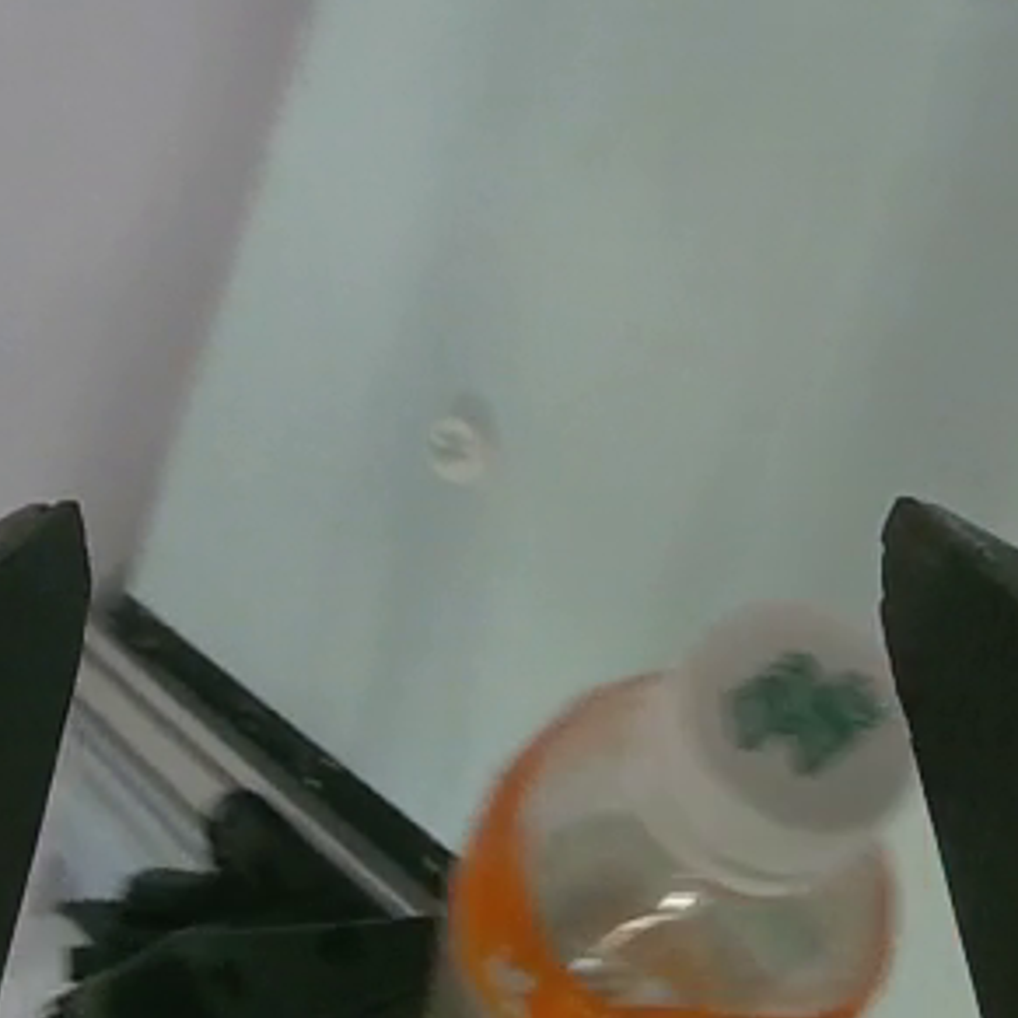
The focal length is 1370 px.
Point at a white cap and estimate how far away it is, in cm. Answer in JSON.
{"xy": [774, 743], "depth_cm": 16.7}
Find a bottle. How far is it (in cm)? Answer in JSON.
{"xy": [673, 890], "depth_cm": 18.1}
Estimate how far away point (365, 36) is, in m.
0.760
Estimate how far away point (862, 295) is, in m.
0.517
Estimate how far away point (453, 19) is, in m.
0.711
